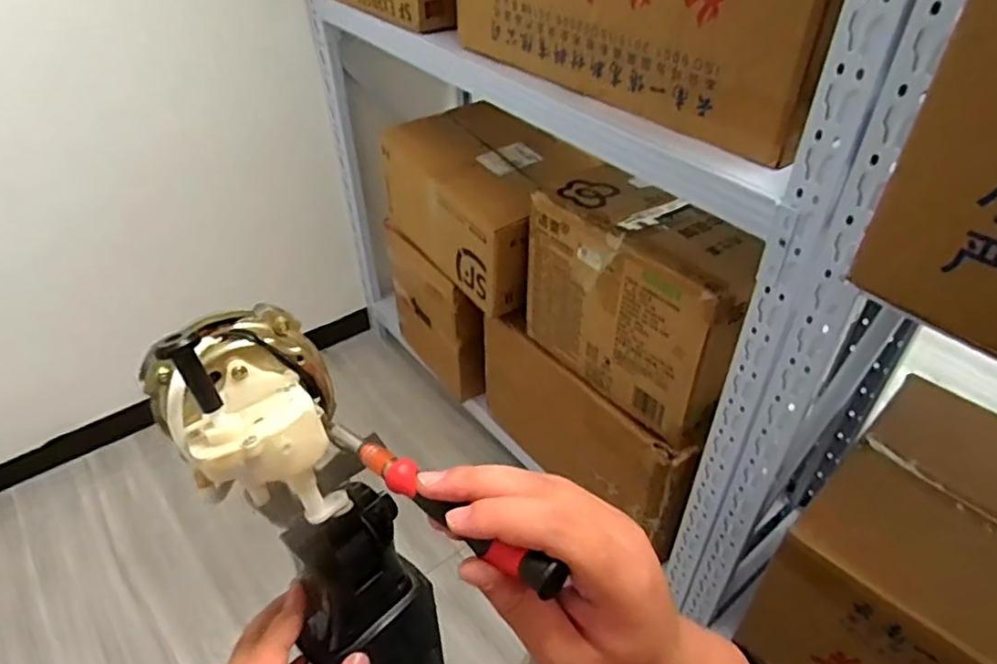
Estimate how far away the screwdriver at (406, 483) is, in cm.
28.2
